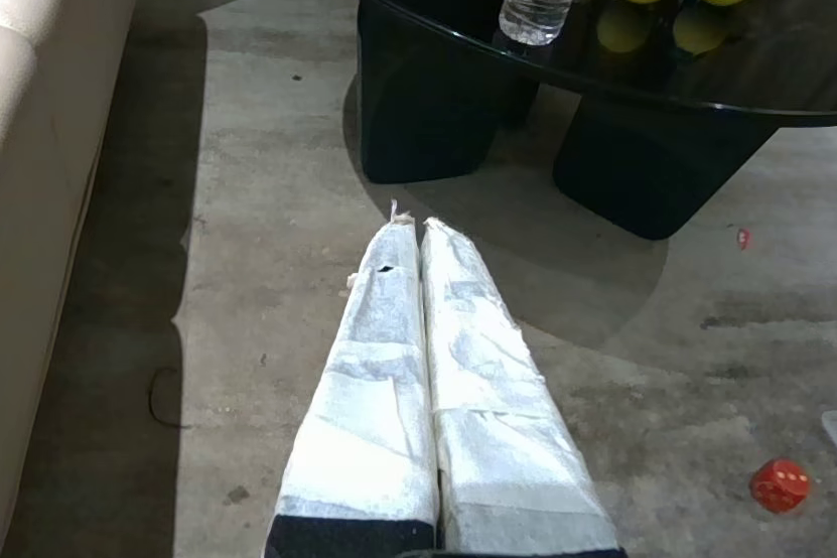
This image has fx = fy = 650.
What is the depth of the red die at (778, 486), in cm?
79.4
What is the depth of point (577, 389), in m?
0.915
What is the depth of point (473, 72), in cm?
99.9
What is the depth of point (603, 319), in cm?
101.1
